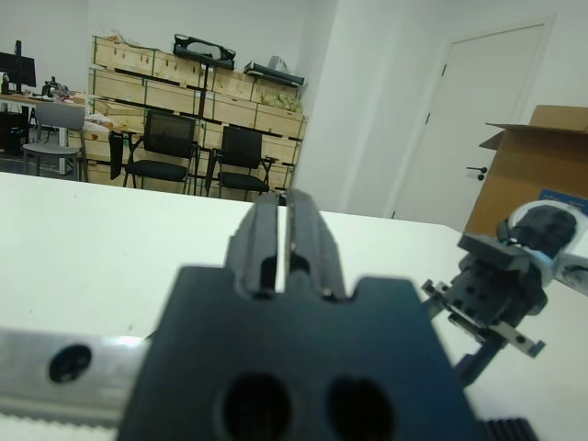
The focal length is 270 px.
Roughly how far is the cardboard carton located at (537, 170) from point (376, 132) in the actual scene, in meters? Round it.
Approx. 1.59 m
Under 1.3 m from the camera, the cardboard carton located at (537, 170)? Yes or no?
No
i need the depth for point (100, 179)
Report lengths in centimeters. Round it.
Approx. 255 cm
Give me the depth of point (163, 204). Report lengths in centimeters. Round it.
Approx. 62 cm
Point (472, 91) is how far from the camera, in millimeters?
Approx. 2595 mm
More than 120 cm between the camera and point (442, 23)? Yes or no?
Yes
